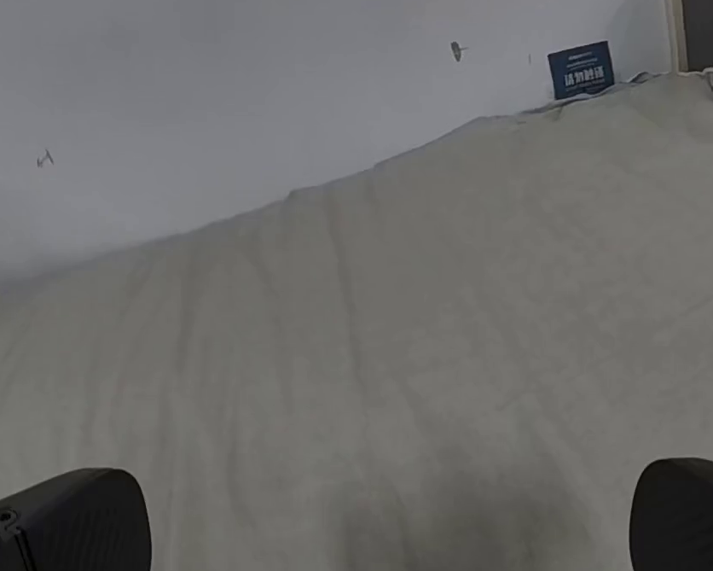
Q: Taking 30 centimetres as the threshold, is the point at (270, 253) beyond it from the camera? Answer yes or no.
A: Yes
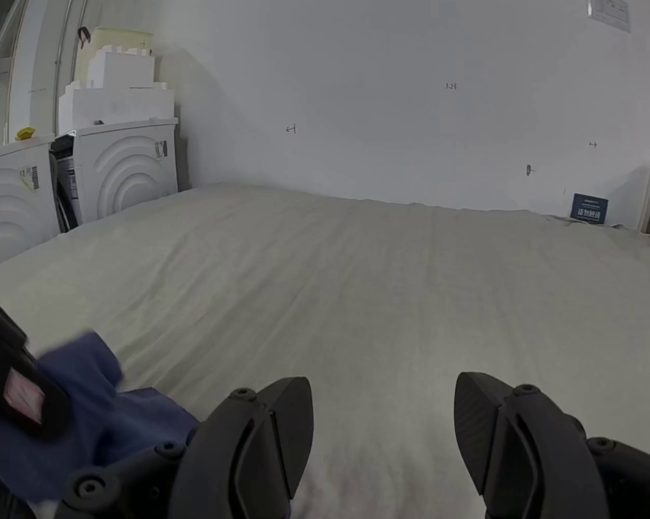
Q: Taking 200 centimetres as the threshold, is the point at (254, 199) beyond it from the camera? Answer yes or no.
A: No
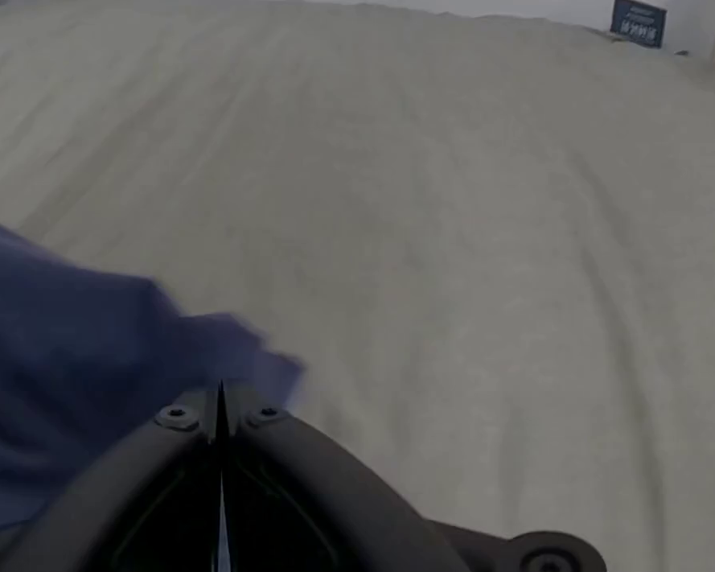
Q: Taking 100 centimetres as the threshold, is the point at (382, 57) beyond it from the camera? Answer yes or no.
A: No
